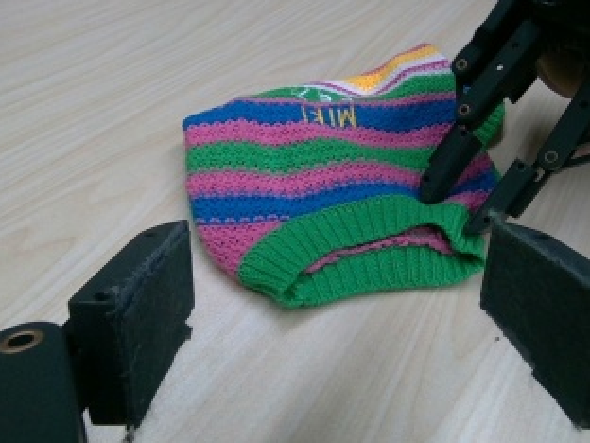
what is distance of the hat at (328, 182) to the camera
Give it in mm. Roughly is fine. 205 mm
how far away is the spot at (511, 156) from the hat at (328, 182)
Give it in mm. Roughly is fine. 128 mm
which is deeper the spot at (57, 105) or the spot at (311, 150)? The spot at (57, 105)
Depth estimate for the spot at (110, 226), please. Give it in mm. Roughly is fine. 198 mm
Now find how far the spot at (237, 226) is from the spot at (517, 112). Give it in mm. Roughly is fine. 219 mm
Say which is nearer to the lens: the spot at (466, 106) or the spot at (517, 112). The spot at (466, 106)
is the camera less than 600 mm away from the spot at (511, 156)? Yes
